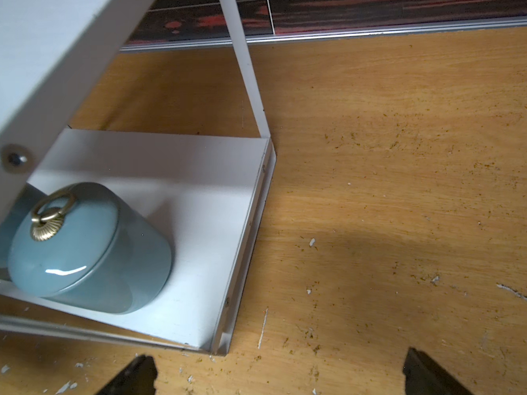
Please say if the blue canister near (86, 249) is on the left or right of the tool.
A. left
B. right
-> A
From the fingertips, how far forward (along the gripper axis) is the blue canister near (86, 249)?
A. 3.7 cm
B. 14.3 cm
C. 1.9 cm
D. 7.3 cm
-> D
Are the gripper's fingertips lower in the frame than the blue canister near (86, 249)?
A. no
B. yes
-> B
